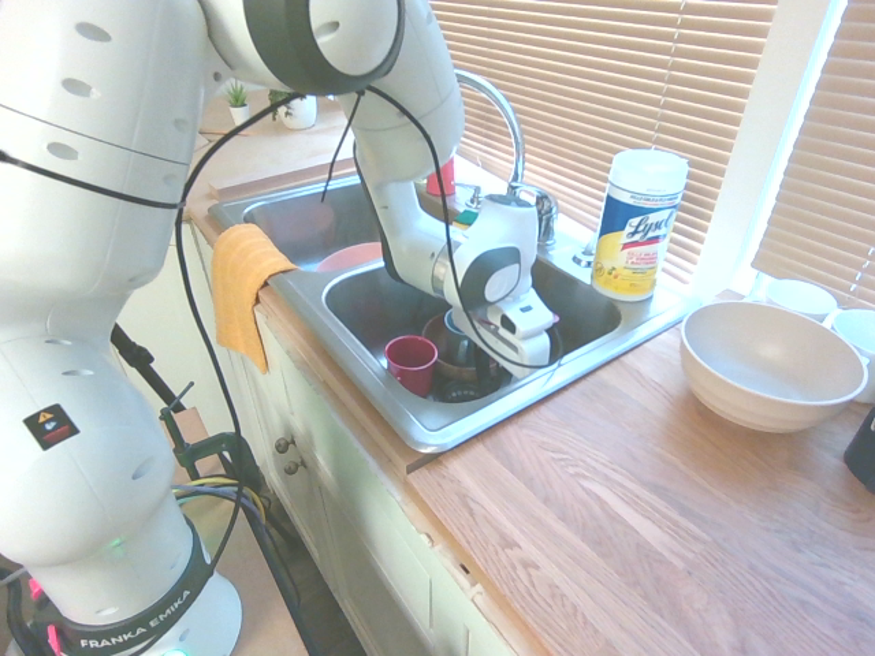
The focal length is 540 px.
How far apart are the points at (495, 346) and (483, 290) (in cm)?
18.3
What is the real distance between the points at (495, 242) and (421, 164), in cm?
19.2
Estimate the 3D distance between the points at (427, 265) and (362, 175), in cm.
13.8
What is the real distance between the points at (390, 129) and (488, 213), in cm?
24.1
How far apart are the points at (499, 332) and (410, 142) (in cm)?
38.7
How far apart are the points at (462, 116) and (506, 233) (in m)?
0.21
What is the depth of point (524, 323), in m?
0.74
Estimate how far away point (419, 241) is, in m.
0.69
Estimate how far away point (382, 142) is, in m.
0.49
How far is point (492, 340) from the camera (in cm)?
82.3
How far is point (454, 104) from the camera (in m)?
0.47
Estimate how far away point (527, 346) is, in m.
0.74
